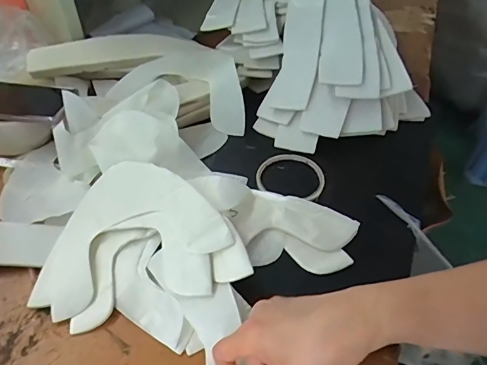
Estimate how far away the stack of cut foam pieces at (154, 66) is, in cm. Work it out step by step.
Endpoints: (30, 50), (244, 113)
Actual size ~ 35.6 cm
Size in the image = sqrt((244 - 30)**2 + (113 - 50)**2) = 223 px
Focal length ~ 420 px
Distance = focal length * actual size / size in the image = 420 * 35.6 / 223 = 67.0 cm
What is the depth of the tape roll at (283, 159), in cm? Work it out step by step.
Endpoints: (257, 168), (325, 183)
Actual size ~ 8.9 cm
Size in the image = sqrt((325 - 257)**2 + (183 - 168)**2) = 70 px
Distance = focal length * actual size / size in the image = 420 * 8.9 / 70 = 53.4 cm
